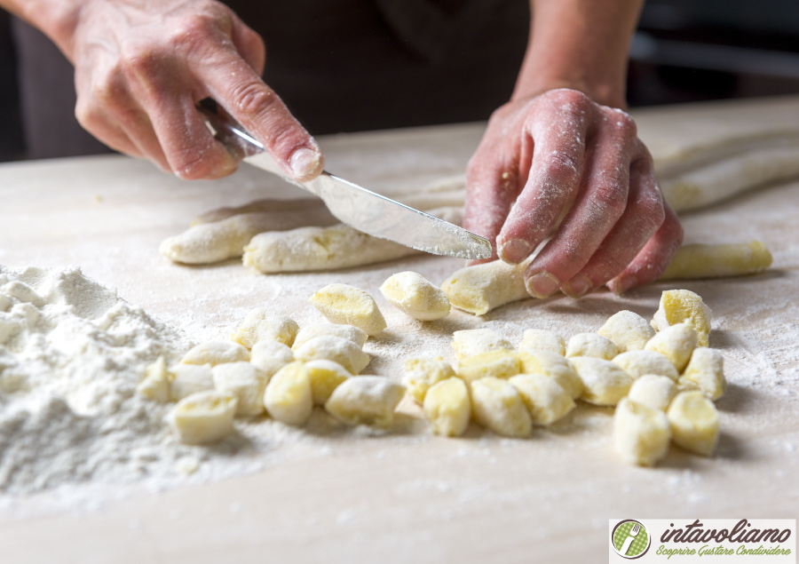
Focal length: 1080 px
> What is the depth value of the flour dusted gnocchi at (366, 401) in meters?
0.381 metres.
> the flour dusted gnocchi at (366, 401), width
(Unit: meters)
0.017 metres.
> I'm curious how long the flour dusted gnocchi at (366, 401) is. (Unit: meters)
0.027 metres.
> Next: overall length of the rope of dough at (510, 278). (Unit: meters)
0.142 metres.
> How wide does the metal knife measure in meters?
0.017 metres.
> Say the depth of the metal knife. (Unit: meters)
0.474 metres.
